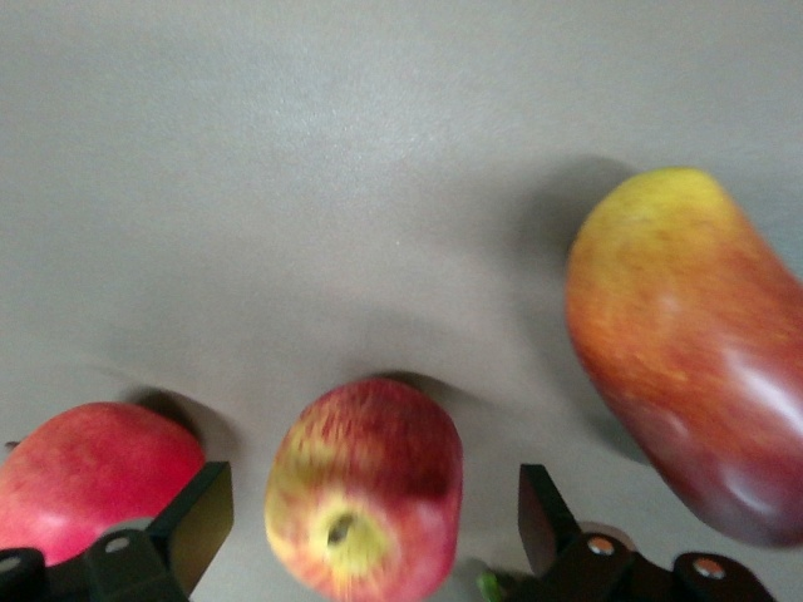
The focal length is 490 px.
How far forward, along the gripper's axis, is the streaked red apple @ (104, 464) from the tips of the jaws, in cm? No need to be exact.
Roughly 2 cm.
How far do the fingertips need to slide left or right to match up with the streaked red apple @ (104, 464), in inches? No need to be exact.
Left by 4 in.
